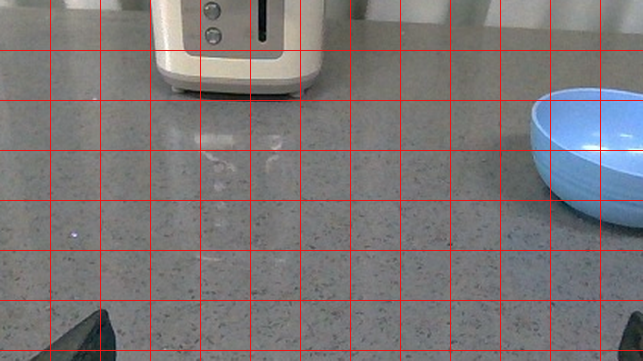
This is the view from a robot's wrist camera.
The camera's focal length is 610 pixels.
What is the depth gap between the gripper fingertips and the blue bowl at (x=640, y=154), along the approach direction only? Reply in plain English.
About 0.321 metres along the axis.
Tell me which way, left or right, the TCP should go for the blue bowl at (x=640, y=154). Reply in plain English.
The answer is right.
